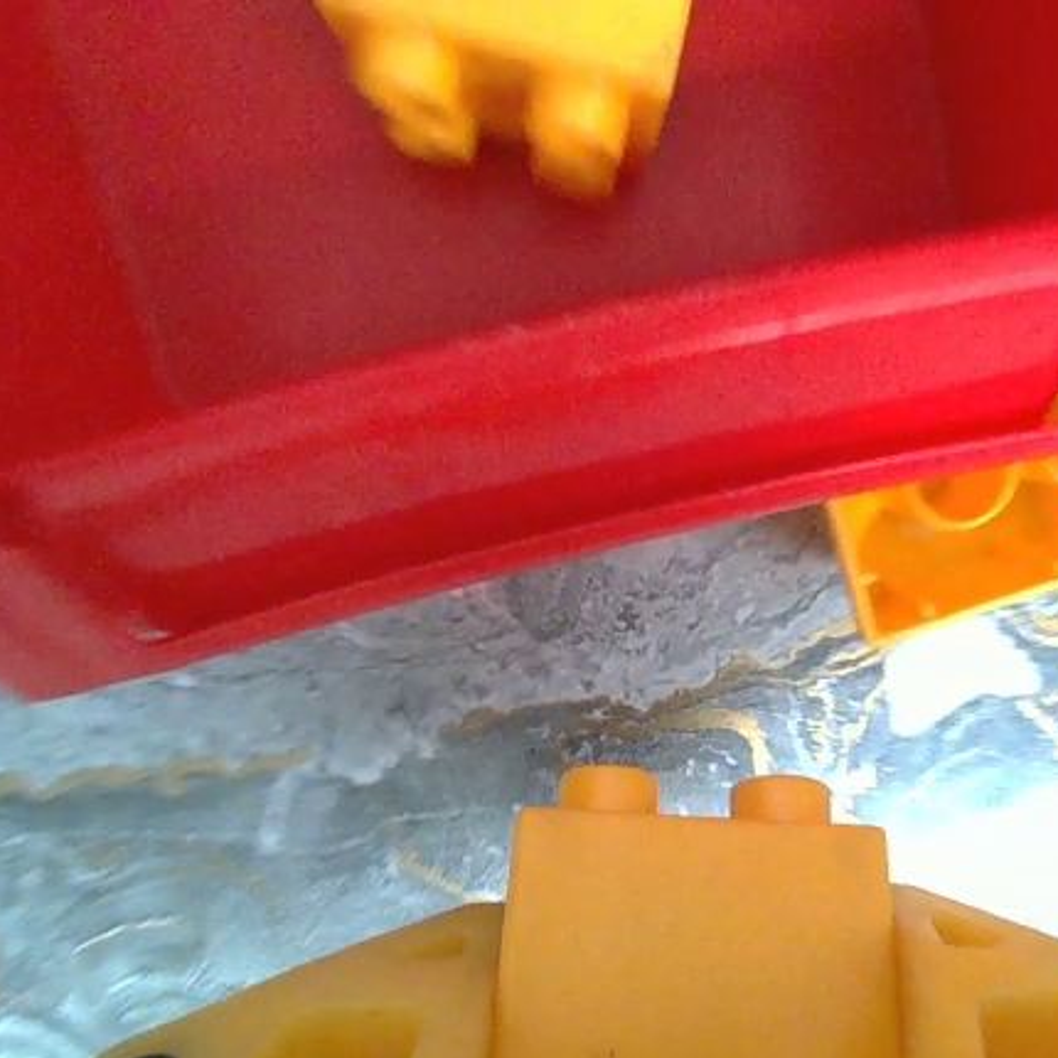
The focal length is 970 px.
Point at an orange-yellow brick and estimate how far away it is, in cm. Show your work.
Location: (525, 75)
Edges: (367, 99), (670, 99)
Size in pixels = 670 - 367 = 303 px
True size ~ 2.9 cm
Distance = focal length * true size / size in pixels = 970 * 2.9 / 303 = 9.3 cm
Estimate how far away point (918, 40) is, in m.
0.12
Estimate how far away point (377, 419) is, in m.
0.08
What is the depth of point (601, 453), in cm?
8.2
